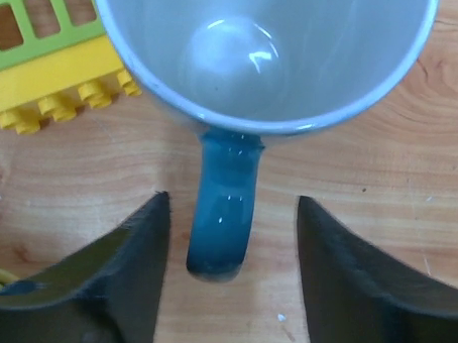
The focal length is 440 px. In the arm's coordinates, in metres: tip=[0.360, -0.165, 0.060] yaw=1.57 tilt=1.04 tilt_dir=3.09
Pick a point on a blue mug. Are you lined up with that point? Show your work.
Blue mug: pixel (266, 4)
Going straight down, the gripper lands at: (233, 205)
Error right in the image ≈ 0.014 m
Error up in the image ≈ 0.080 m
Image right, in the arm's axes = (cos(yaw), sin(yaw)) = (cos(1.57), sin(1.57)) = (0.001, 1.000)
Image up, in the arm's axes = (-sin(yaw), cos(yaw)) = (-1.000, 0.001)
Move = error right · image right + error up · image up = 0.014 · (0.001, 1.000) + 0.080 · (-1.000, 0.001) = (-0.080, 0.014) m
Goal = tip + move = (0.360, -0.165) + (-0.080, 0.014) = (0.280, -0.151) m
Length of the move = √((-0.080)² + 0.014²) = 0.081 m
Lined up (within 0.02 m)? 0.081 ≥ 0.02, so no
